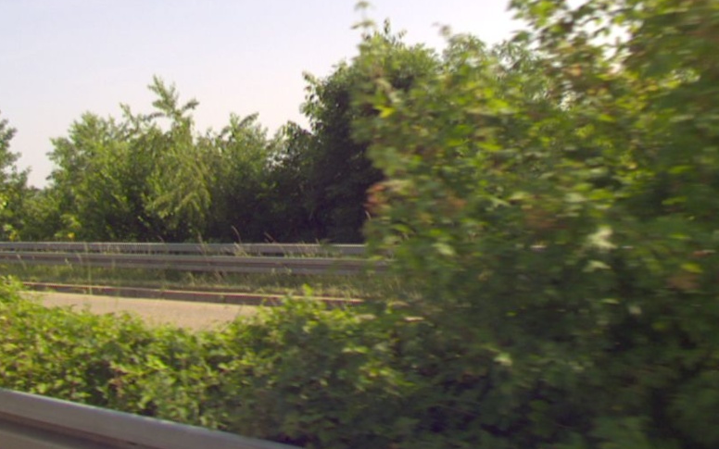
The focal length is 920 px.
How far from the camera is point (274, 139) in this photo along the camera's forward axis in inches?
1001

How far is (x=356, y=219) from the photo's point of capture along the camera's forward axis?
64.4ft

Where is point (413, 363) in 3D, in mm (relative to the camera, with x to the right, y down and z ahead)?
(609, 1557, 10764)

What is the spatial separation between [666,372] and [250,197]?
14751 mm

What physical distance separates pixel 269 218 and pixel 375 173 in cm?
442

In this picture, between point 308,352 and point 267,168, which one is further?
point 267,168

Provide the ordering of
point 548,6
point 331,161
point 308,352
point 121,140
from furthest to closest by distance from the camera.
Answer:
1. point 121,140
2. point 331,161
3. point 308,352
4. point 548,6

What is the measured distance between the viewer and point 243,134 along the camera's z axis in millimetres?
25322

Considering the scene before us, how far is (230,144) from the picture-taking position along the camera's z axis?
24769mm

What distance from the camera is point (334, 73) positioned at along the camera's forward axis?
2452 cm

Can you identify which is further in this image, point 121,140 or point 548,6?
point 121,140

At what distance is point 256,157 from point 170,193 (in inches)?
99.4

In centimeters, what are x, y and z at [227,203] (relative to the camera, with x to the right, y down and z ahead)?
(-333, -53, 2285)

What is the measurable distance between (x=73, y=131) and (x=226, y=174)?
12.0 m

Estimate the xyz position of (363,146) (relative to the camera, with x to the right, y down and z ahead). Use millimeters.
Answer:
(62, -1563, 19148)

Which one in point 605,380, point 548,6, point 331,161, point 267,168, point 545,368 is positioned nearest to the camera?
point 548,6

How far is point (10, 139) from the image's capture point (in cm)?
3548

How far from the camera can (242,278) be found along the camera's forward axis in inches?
723

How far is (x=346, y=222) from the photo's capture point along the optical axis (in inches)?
774

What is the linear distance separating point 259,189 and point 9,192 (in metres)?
16.2

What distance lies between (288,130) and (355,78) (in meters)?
2.50

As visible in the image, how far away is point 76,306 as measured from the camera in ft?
18.0

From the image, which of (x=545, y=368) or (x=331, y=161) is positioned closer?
(x=545, y=368)
